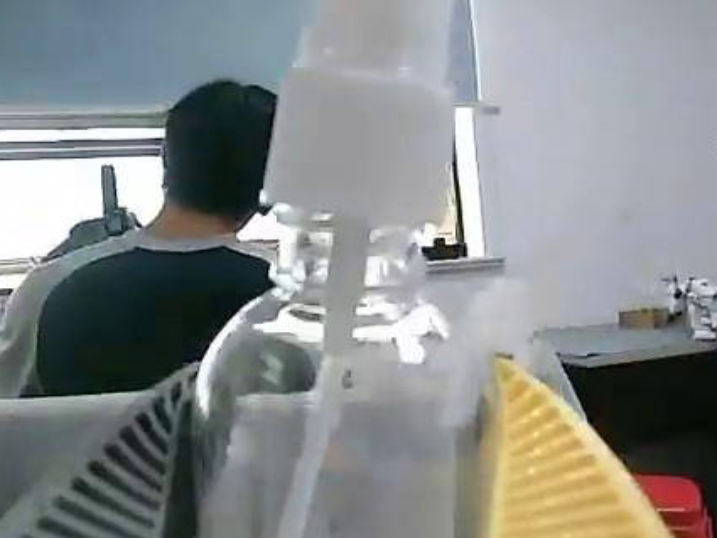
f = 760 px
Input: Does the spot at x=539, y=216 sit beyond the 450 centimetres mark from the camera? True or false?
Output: False.
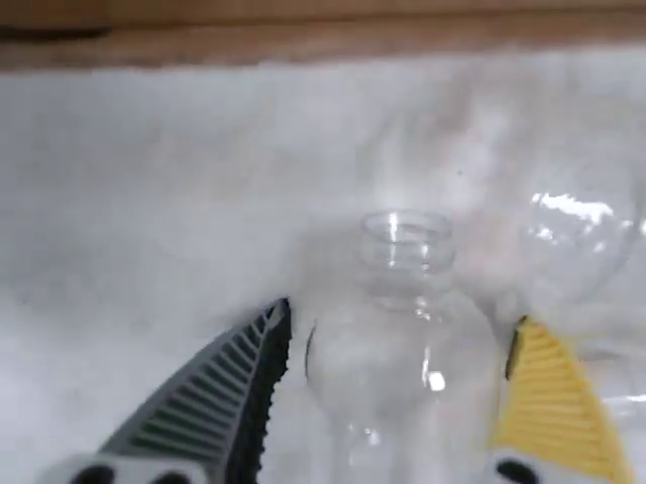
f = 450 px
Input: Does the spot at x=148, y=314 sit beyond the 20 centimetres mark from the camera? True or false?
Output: False.
